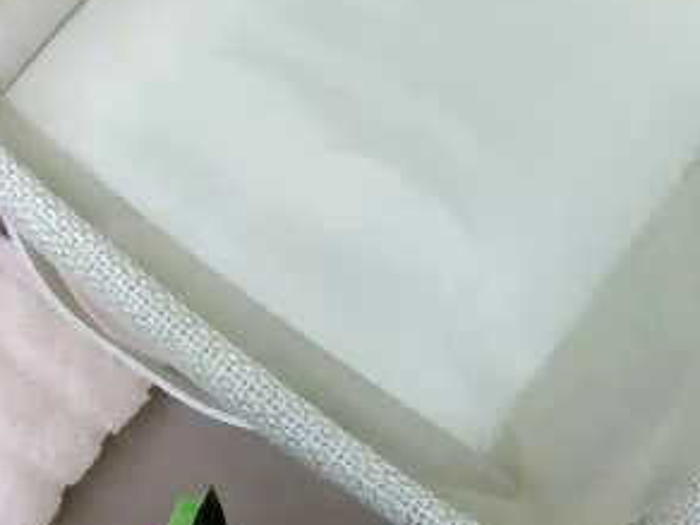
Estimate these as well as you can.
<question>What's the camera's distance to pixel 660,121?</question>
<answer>27.1 centimeters</answer>
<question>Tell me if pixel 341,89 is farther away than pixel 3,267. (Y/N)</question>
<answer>Y</answer>
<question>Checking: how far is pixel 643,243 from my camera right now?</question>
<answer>26.0 centimeters</answer>
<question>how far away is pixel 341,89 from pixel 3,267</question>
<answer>11.8 centimeters</answer>
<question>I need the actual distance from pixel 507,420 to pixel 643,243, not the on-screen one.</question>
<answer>7.0 centimeters</answer>
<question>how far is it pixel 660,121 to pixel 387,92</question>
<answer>9.1 centimeters</answer>
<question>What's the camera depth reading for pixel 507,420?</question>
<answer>25.3 centimeters</answer>
